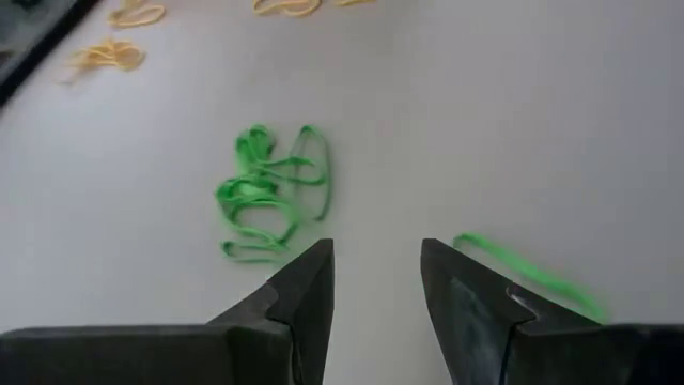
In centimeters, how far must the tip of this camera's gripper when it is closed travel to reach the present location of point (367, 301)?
9.4

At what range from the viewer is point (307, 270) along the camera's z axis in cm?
8.2

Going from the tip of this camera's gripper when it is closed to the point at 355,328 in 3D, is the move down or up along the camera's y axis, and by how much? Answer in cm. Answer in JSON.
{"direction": "down", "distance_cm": 5.4}

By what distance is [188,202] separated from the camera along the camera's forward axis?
0.853ft

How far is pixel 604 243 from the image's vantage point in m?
0.180

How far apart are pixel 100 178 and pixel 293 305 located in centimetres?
30.9

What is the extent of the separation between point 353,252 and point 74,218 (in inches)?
9.36

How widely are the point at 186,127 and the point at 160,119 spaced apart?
0.115 ft

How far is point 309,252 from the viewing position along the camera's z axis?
0.309 feet

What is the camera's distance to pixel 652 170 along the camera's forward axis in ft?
0.628

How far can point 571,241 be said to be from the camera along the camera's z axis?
184 mm

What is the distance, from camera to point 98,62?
0.389 m

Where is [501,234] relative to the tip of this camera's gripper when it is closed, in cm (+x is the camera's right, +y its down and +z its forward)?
(7.8, 0.3, 8.5)

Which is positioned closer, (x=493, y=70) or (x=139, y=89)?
(x=493, y=70)

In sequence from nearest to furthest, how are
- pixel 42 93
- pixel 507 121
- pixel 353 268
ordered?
1. pixel 353 268
2. pixel 507 121
3. pixel 42 93

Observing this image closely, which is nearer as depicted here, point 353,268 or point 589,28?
point 353,268

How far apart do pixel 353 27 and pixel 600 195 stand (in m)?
0.236

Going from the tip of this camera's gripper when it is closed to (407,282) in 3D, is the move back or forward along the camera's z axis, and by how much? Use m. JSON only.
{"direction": "forward", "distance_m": 0.085}

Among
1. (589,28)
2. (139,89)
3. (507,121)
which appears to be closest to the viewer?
(507,121)

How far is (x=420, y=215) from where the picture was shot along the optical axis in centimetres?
21.2

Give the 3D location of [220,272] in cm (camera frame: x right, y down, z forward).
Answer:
(-8.1, 5.0, 22.6)

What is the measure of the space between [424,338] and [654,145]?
0.172 meters

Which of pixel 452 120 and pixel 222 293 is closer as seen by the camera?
pixel 222 293

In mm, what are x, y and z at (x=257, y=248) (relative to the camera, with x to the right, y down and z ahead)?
(-58, 34, 227)

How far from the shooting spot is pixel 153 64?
0.361 m

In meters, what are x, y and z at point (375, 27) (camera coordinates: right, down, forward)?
(0.027, -0.149, 0.305)

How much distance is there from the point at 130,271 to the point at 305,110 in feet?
0.569
